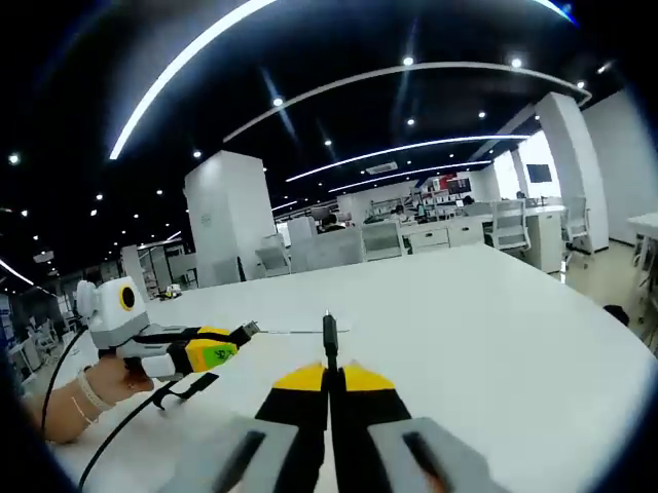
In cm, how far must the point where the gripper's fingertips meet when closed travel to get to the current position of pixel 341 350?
18.2

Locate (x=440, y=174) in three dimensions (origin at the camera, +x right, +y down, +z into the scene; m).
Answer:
(2.791, -2.267, 4.741)

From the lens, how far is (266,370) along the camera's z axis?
275 millimetres

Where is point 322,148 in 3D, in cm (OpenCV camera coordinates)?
(-19.2, -227.3, 390.0)

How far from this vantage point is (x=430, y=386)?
0.176 meters

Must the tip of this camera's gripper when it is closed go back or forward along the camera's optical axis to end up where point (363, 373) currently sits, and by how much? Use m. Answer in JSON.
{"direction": "back", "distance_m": 0.035}

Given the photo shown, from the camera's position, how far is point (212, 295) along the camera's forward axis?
3.253ft

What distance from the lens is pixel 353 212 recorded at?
4856 millimetres

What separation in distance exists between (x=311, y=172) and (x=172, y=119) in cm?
337.0

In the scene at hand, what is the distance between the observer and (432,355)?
0.226m

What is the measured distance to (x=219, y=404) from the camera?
0.201 meters

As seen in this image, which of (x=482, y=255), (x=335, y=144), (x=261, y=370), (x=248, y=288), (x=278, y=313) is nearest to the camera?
(x=261, y=370)

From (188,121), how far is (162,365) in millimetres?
3104

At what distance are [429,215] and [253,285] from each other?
4854 millimetres

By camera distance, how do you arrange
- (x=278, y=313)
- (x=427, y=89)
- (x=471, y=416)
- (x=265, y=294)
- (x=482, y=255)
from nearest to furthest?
(x=471, y=416) < (x=278, y=313) < (x=482, y=255) < (x=265, y=294) < (x=427, y=89)

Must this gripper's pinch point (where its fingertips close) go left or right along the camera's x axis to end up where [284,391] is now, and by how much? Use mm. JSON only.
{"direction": "left", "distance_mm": 30}

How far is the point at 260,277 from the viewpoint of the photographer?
2968 millimetres

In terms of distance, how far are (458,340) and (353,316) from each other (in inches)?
8.26

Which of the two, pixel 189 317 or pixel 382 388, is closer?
pixel 382 388

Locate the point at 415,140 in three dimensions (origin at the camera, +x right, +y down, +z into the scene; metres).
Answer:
(1.823, -2.654, 3.915)

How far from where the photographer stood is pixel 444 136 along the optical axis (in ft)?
12.137

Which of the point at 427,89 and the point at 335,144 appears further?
the point at 335,144

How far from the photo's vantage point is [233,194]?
276.7 cm

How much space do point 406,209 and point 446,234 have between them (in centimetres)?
294.4

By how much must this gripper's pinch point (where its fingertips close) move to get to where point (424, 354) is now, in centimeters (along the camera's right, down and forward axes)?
(10.2, 5.9, 10.5)

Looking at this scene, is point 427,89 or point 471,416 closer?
point 471,416

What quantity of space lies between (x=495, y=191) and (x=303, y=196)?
5.267m
